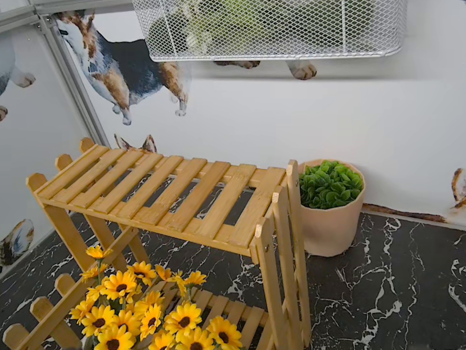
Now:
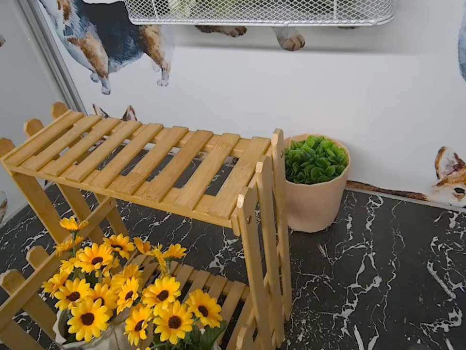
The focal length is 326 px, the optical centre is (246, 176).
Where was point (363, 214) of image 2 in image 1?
[380, 237]
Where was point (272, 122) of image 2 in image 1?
[285, 148]
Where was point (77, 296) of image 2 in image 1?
[102, 322]
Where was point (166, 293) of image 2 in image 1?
[187, 319]
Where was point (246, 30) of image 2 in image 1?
[259, 63]
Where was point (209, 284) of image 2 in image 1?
[228, 309]
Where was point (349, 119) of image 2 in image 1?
[363, 143]
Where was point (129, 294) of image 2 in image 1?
[152, 321]
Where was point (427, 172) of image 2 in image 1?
[445, 194]
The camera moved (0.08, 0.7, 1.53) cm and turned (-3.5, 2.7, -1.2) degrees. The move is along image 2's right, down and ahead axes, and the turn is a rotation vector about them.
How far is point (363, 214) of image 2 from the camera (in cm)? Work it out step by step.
In image 1: (380, 237)
Lens distortion: small
With the camera's turn undone = (380, 237) rotated by (3.5, -2.7, 1.2) degrees = (360, 218)
Shift in y = 218 - 214 = 4 px, too small to triangulate
Depth ~ 60.0 cm
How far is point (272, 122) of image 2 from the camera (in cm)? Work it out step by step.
In image 1: (285, 148)
Lens distortion: small
With the camera's turn undone = (285, 148) rotated by (3.5, -2.7, 1.2) degrees = (270, 129)
Shift in y = 129 - 122 = 7 px, too small to triangulate
Depth ~ 67.3 cm
